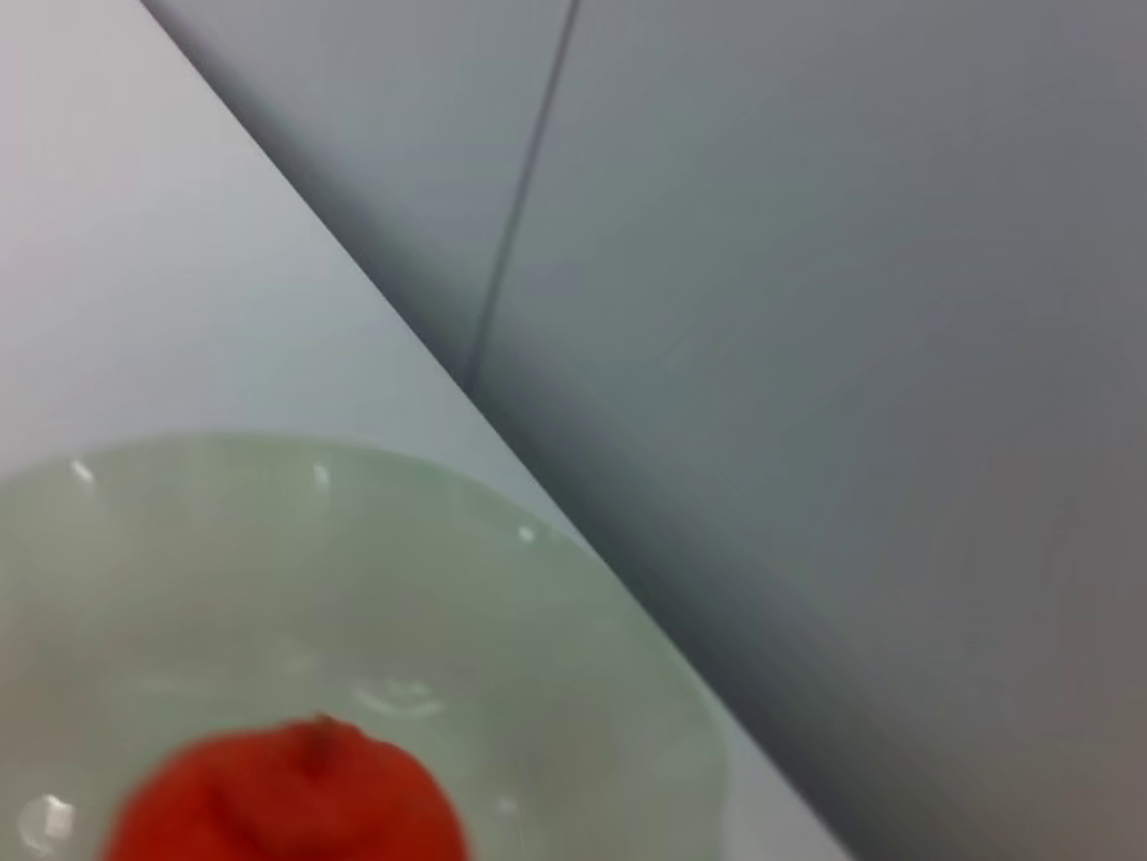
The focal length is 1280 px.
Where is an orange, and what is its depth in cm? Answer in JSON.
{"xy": [283, 830], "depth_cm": 27.6}
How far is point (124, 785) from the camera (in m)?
0.338
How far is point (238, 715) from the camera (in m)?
0.364
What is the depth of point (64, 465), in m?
0.345
